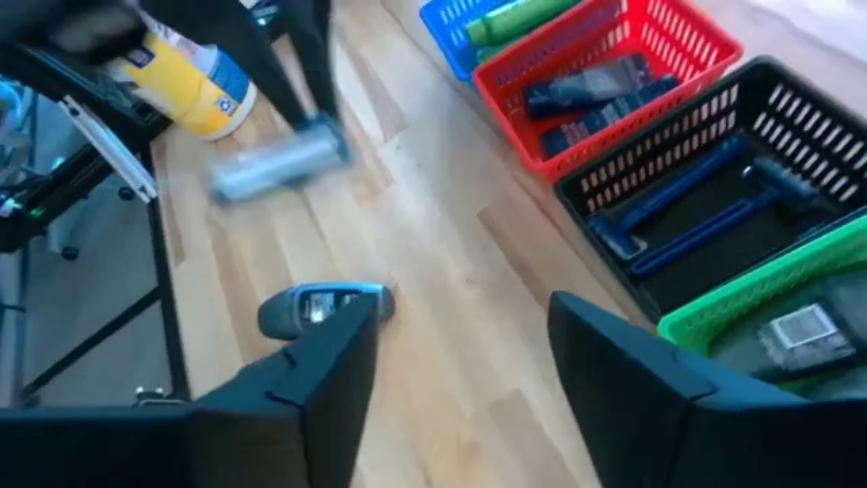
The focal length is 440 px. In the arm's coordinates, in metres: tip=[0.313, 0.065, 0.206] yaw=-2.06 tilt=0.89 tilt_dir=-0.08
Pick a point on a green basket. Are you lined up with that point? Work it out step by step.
Green basket: pixel (694, 324)
Spot straight below the gripper: (595, 396)
Gap right in the image ≈ 0.063 m
Gap up in the image ≈ 0.033 m
Image right, in the arm's axes = (cos(yaw), sin(yaw)) = (cos(-2.06), sin(-2.06)) = (-0.470, -0.883)
Image up, in the arm's axes = (-sin(yaw), cos(yaw)) = (0.883, -0.470)
Move = gap right * image right + gap up * image up = 0.063 * (-0.470, -0.883) + 0.033 * (0.883, -0.470) = (0.000, -0.071) m
New position = tip + move = (0.313, 0.065) + (0.000, -0.071) = (0.313, -0.006) m
Distance to move = sqrt(0.000^2 + (-0.071)^2) = 0.071 m
Lined up (within 0.02 m)? 0.071 >= 0.02, so no
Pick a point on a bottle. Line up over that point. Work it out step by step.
Bottle: pixel (510, 21)
Spot straight below the gripper: (595, 396)
Gap right in the image ≈ -0.019 m
Gap up in the image ≈ 0.302 m
Image right, in the arm's axes = (cos(yaw), sin(yaw)) = (cos(-2.06), sin(-2.06)) = (-0.470, -0.883)
Image up, in the arm's axes = (-sin(yaw), cos(yaw)) = (0.883, -0.470)
Move = gap right * image right + gap up * image up = -0.019 * (-0.470, -0.883) + 0.302 * (0.883, -0.470) = (0.276, -0.125) m
New position = tip + move = (0.313, 0.065) + (0.276, -0.125) = (0.589, -0.060) m
Distance to move = sqrt(0.276^2 + (-0.125)^2) = 0.303 m
Lined up already (within 0.02 m)? 0.303 >= 0.02, so no
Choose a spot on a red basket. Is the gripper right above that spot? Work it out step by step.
Red basket: pixel (606, 29)
Spot straight below the gripper: (595, 396)
Gap right in the image ≈ 0.052 m
Gap up in the image ≈ 0.278 m
Image right, in the arm's axes = (cos(yaw), sin(yaw)) = (cos(-2.06), sin(-2.06)) = (-0.470, -0.883)
Image up, in the arm's axes = (-sin(yaw), cos(yaw)) = (0.883, -0.470)
Move = gap right * image right + gap up * image up = 0.052 * (-0.470, -0.883) + 0.278 * (0.883, -0.470) = (0.221, -0.177) m
New position = tip + move = (0.313, 0.065) + (0.221, -0.177) = (0.534, -0.112) m
Distance to move = sqrt(0.221^2 + (-0.177)^2) = 0.283 m
Lined up (within 0.02 m)? 0.283 >= 0.02, so no
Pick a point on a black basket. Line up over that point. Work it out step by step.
Black basket: pixel (760, 103)
Spot straight below the gripper: (595, 396)
Gap right in the image ≈ 0.132 m
Gap up in the image ≈ 0.175 m
Image right, in the arm's axes = (cos(yaw), sin(yaw)) = (cos(-2.06), sin(-2.06)) = (-0.470, -0.883)
Image up, in the arm's axes = (-sin(yaw), cos(yaw)) = (0.883, -0.470)
Move = gap right * image right + gap up * image up = 0.132 * (-0.470, -0.883) + 0.175 * (0.883, -0.470) = (0.092, -0.199) m
New position = tip + move = (0.313, 0.065) + (0.092, -0.199) = (0.405, -0.134) m
Distance to move = sqrt(0.092^2 + (-0.199)^2) = 0.219 m
Lined up already (within 0.02 m)? 0.219 >= 0.02, so no
